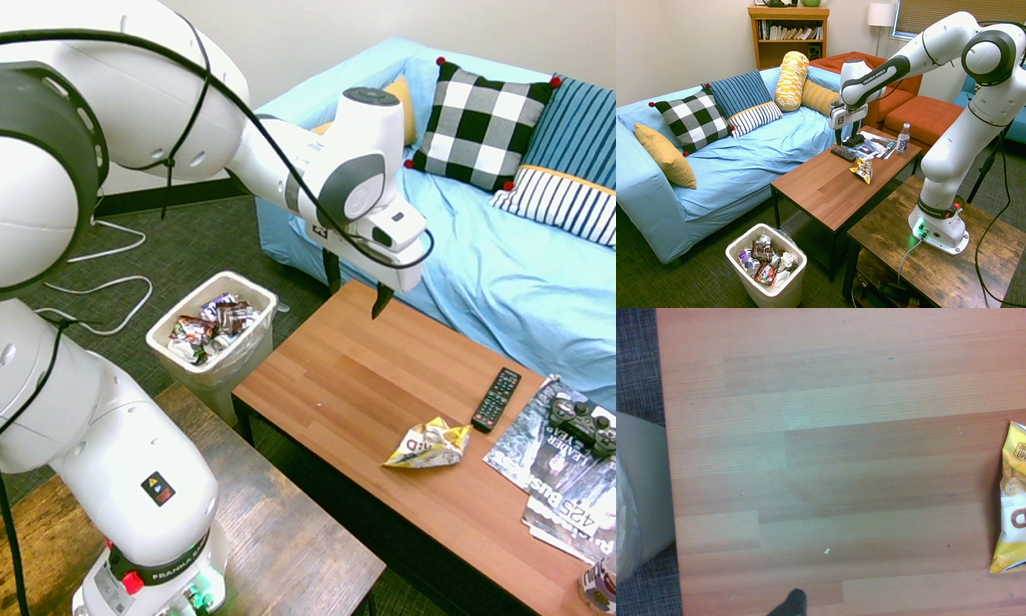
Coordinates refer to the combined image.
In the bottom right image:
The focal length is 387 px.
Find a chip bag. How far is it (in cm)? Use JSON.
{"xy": [1011, 500], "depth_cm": 40.5}
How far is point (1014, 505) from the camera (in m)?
0.405
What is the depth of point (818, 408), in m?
0.438
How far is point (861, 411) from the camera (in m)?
0.437
